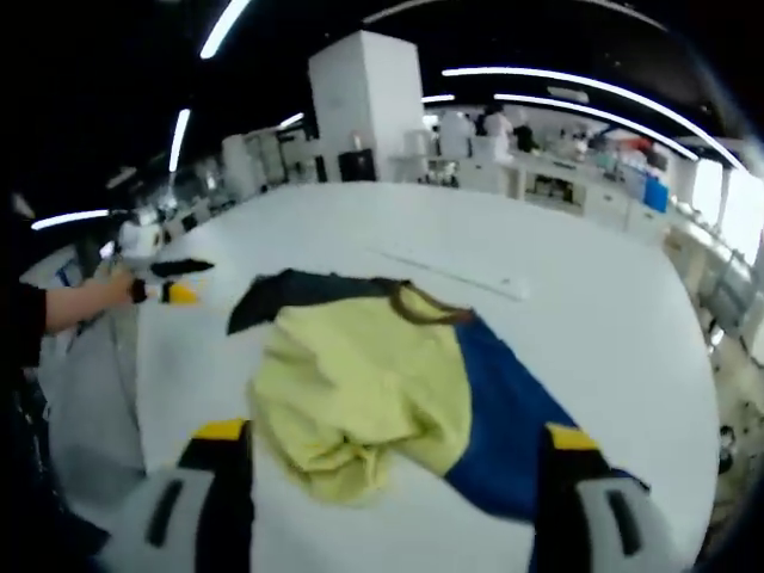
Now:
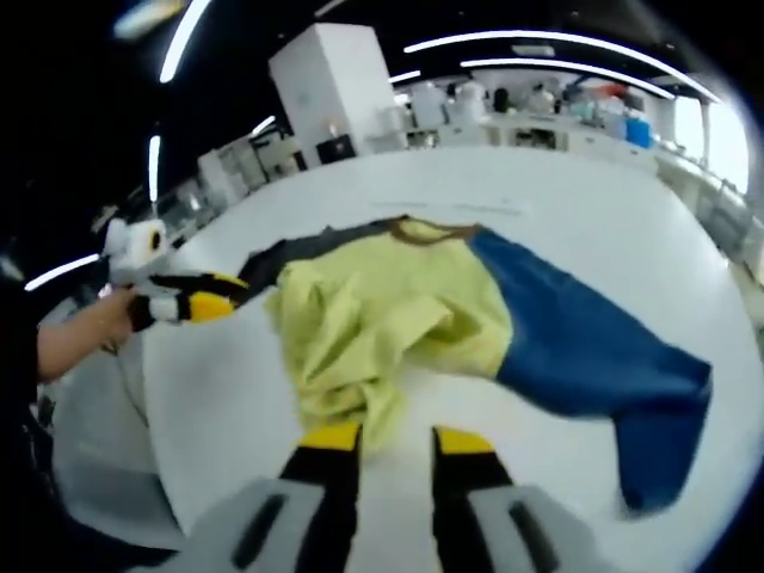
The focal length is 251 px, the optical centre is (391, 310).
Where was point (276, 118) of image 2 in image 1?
[305, 116]
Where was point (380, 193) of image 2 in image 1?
[388, 239]
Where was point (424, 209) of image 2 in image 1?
[426, 271]
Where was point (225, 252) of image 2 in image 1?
[229, 260]
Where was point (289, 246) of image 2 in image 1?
[295, 278]
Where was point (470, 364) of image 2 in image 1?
[427, 459]
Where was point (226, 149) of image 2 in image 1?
[251, 136]
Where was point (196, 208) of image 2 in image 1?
[211, 187]
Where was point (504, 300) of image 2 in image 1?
[472, 403]
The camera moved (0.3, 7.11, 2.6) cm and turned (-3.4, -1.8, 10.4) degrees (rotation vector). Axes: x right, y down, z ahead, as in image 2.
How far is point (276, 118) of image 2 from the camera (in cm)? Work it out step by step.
Match in image 1: (305, 116)
Lens distortion: too large to triangulate
Estimated depth ≈ 240.4 cm
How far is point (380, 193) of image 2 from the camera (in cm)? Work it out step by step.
Match in image 1: (388, 239)
Lens distortion: too large to triangulate
Estimated depth ≈ 52.4 cm
